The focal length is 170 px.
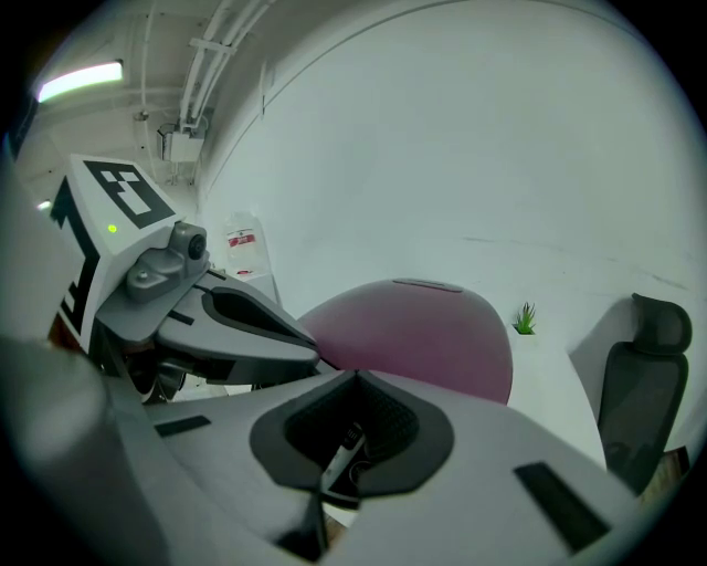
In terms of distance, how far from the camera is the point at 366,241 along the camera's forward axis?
67.4 centimetres

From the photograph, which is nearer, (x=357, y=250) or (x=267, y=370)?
(x=267, y=370)

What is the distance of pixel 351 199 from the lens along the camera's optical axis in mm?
656

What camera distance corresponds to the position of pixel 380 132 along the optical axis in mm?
494

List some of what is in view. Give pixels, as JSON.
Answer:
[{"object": "lid", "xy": [425, 333]}]

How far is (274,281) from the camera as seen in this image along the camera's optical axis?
1283 mm

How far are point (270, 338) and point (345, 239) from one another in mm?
685

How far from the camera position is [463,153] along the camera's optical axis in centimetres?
37.2

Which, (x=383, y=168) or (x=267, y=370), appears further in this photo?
(x=383, y=168)

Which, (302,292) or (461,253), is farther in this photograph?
(302,292)

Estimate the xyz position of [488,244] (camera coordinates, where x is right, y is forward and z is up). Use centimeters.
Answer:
(40.1, 41.2, 12.4)

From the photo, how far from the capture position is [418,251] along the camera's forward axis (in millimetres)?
555

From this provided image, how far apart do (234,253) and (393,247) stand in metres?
1.143

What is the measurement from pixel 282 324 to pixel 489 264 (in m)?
0.565

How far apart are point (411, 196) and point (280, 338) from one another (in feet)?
1.932

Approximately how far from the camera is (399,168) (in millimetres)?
507

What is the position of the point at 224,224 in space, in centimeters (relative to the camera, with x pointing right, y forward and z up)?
(-99.0, 104.3, 46.9)

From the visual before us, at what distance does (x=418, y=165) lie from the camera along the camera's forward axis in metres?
0.467
